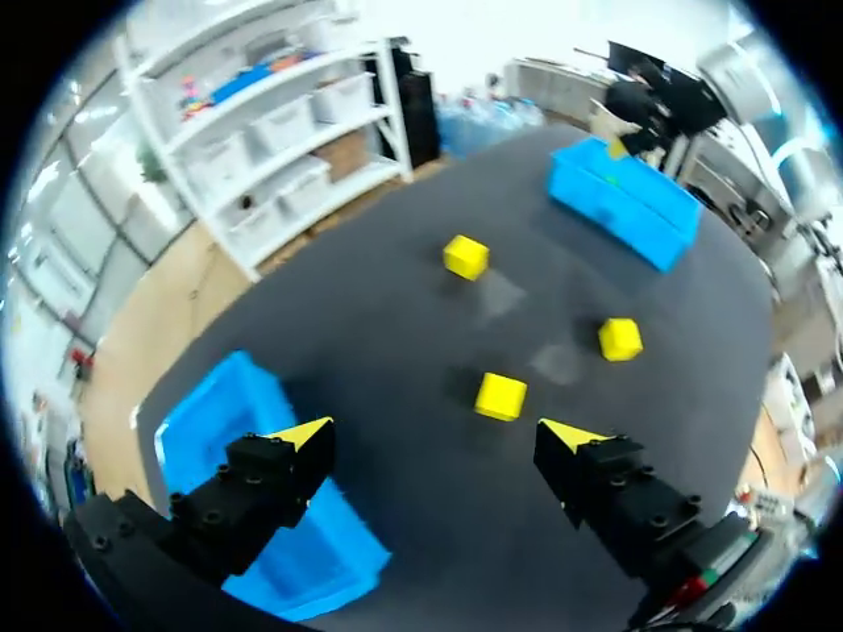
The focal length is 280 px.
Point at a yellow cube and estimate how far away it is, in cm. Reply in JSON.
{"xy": [502, 394], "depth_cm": 21.3}
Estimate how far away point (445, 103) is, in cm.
148.2
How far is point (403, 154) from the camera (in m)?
1.450
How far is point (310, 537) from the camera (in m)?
0.180
